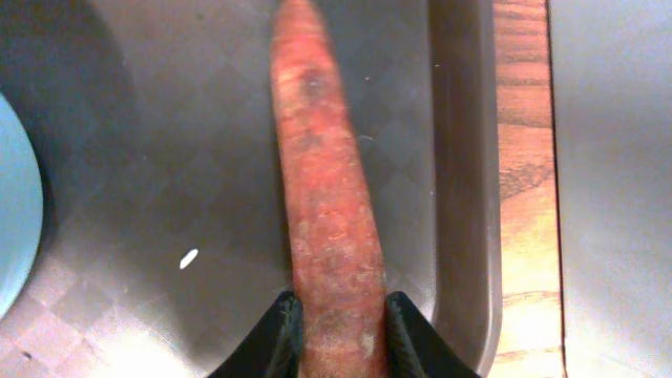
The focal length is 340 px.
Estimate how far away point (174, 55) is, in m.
0.101
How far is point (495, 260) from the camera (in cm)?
11.2
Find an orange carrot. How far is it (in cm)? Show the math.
Location: (337, 255)
Edges: (285, 193), (366, 185)
Size in pixels = √((366 - 285)² + (193 - 185)²) = 81 px
True size ≈ 2.3 cm
Distance from the camera = focal length × true size / size in pixels = 340 × 2.3 / 81 = 9.7 cm
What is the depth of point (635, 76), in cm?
12.8
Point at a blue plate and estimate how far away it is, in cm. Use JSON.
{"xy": [19, 172], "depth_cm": 8.1}
